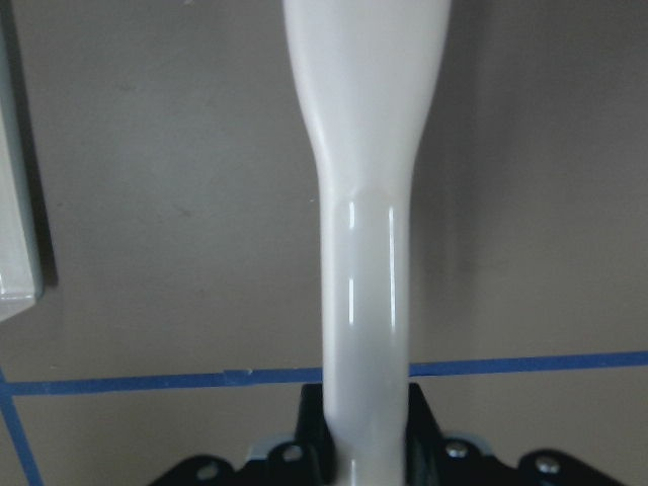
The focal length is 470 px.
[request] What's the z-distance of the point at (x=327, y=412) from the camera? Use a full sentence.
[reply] The z-distance from the camera to the point at (x=327, y=412) is 13.0 centimetres.
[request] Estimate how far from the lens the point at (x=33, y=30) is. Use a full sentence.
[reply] The distance from the camera to the point at (x=33, y=30) is 21.1 centimetres.
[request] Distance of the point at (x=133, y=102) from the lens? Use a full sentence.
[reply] From where the picture was taken, the point at (x=133, y=102) is about 22.2 centimetres away.
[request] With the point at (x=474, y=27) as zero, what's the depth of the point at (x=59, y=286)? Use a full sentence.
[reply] Relative to the camera, the point at (x=59, y=286) is deeper than the point at (x=474, y=27) by 5.0 centimetres.
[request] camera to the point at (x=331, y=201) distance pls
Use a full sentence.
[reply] The z-distance from the camera to the point at (x=331, y=201) is 12.3 centimetres.
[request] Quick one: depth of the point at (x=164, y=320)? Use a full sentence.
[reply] The z-distance from the camera to the point at (x=164, y=320) is 26.5 centimetres.
